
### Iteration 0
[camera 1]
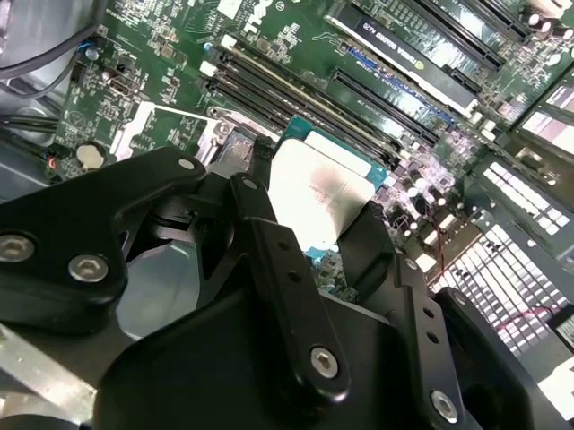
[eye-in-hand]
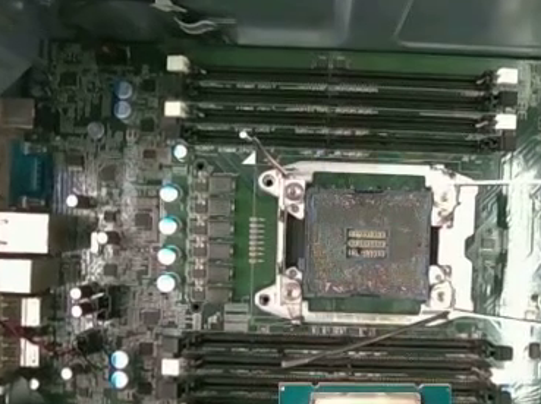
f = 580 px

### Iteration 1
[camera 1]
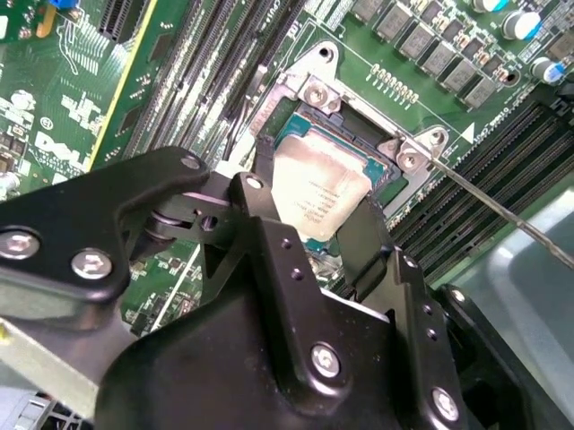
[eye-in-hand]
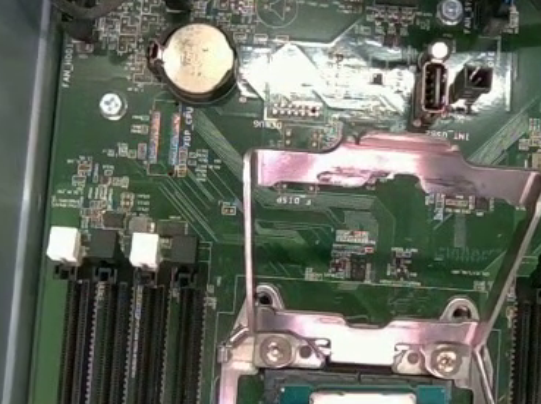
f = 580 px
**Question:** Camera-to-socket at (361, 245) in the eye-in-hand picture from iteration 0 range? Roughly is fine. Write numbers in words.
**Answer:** twenty-seven centimetres

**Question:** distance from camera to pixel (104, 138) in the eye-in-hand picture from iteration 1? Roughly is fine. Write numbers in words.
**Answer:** seventeen centimetres

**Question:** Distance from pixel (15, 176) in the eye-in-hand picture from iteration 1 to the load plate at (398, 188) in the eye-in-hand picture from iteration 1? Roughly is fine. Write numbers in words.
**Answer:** ten centimetres

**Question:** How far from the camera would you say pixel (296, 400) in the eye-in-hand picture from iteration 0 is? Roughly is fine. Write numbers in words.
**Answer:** fifteen centimetres

